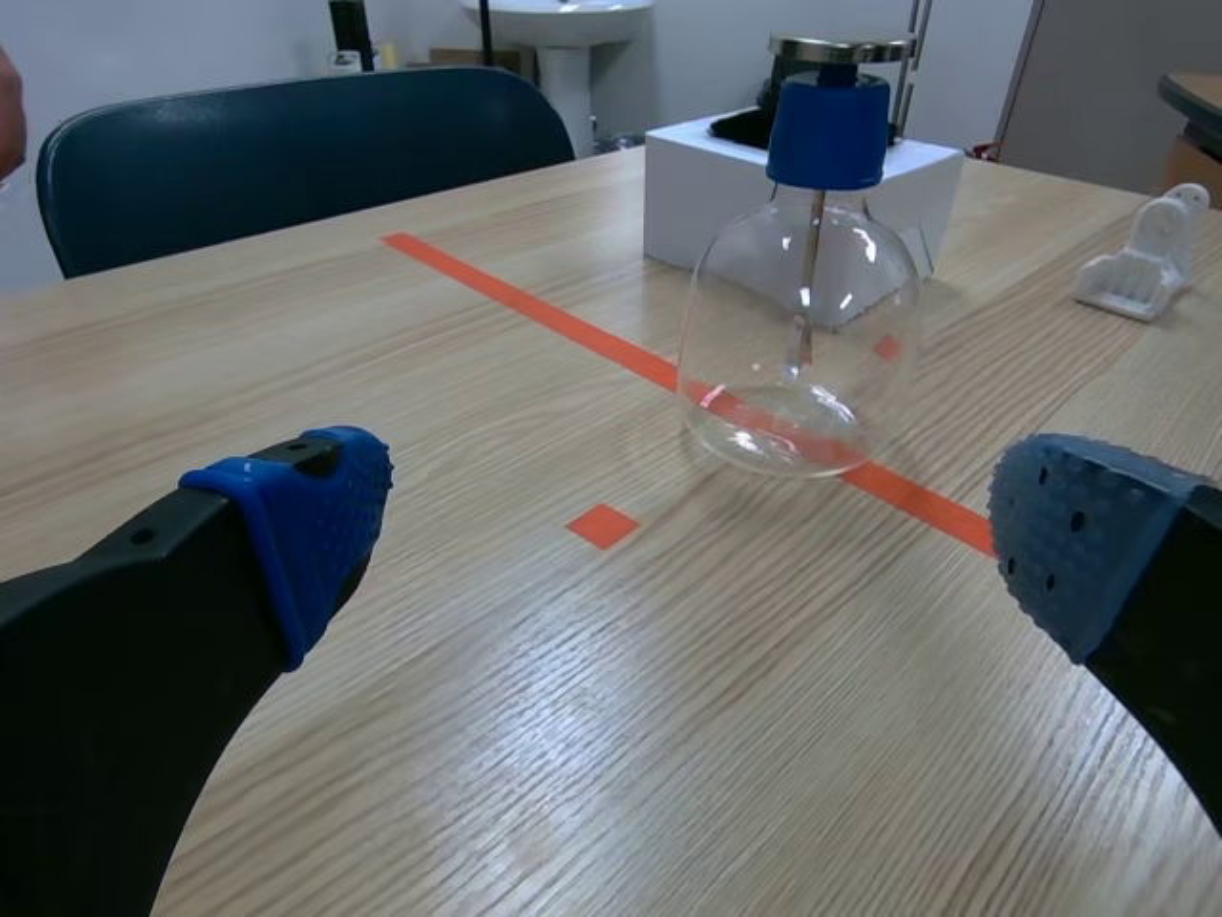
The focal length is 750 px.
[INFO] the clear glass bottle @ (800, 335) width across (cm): 8.7
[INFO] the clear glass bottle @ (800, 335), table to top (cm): 10.0
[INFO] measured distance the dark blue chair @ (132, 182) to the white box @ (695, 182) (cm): 37.1
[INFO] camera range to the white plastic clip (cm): 43.4
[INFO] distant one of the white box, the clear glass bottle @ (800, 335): white box
